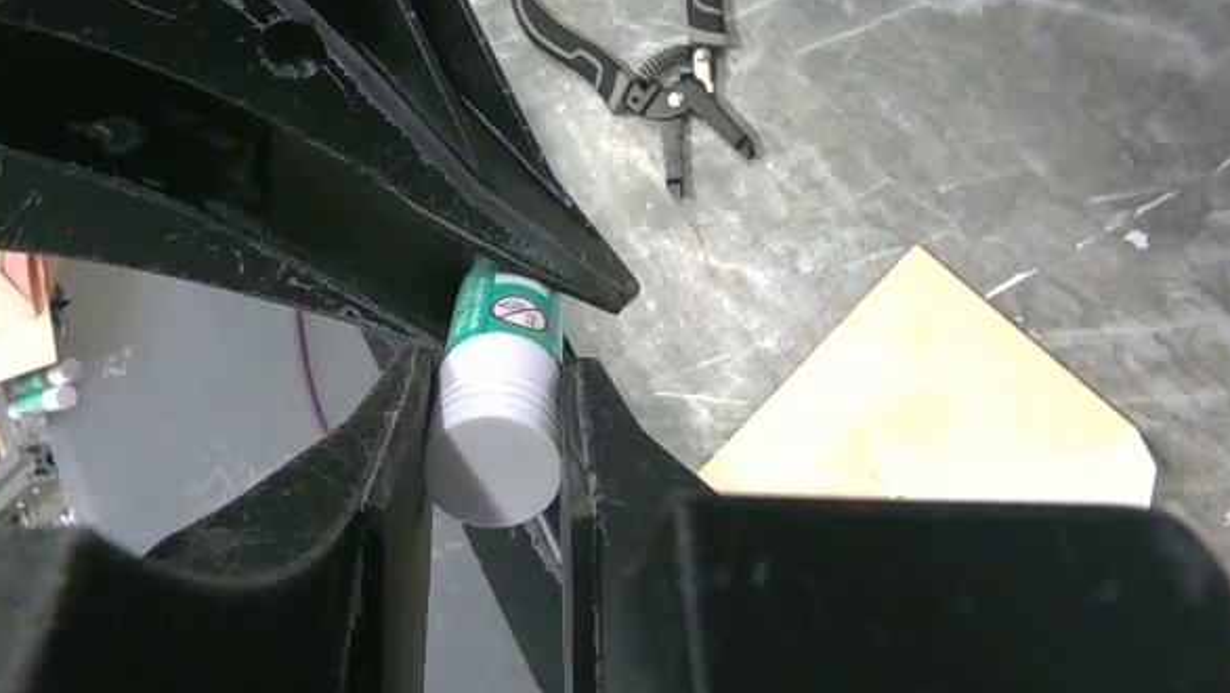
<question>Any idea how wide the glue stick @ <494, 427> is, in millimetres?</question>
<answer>17 millimetres</answer>
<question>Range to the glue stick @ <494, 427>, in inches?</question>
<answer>4.9 inches</answer>
